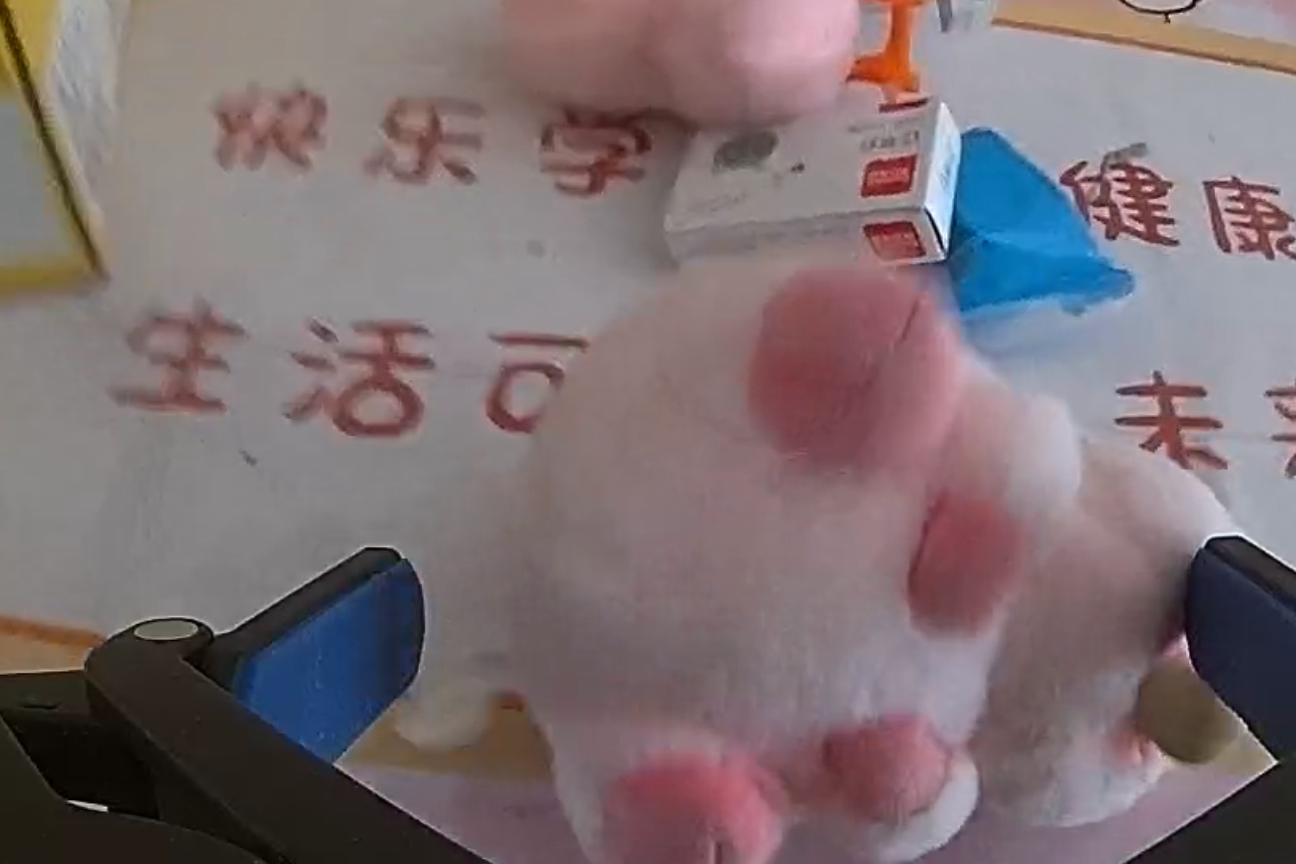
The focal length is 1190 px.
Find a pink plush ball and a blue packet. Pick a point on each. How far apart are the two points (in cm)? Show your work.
Pink plush ball: at (690, 8), depth ≈ 22.6 cm
Blue packet: at (1024, 231), depth ≈ 22.8 cm
Offset across the image ≈ 7.8 cm
Depth offset = 22.8 - 22.6 = 0.2 cm
Total distance = √(offset across the image² + depth offset²) = √(7.8² + 0.2²) = 7.8 cm
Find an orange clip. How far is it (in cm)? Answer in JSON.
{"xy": [897, 16], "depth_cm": 24.6}
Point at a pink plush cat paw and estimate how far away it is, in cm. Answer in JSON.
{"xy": [825, 573], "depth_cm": 11.6}
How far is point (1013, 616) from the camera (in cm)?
12.7
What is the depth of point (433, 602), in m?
0.185
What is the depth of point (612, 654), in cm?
11.5
